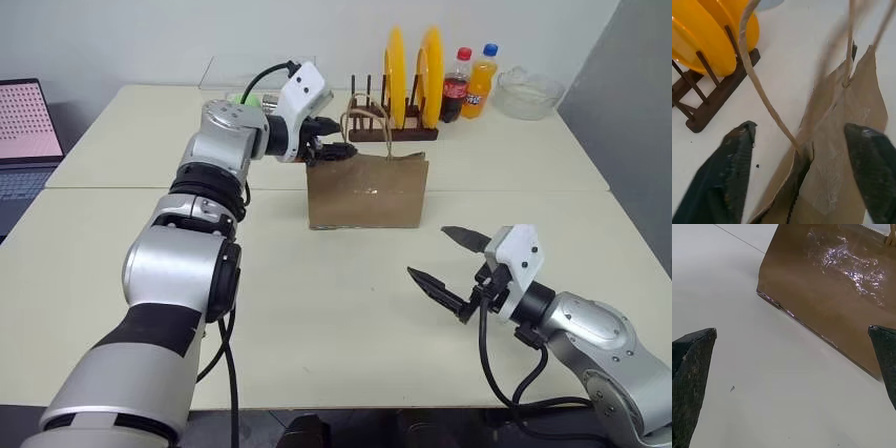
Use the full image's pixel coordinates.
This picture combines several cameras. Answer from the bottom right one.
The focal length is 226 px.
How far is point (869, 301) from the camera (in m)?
0.23
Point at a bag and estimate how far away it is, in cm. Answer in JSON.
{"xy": [846, 286], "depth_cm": 24.2}
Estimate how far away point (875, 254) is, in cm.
22.4
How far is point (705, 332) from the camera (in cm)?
9.2
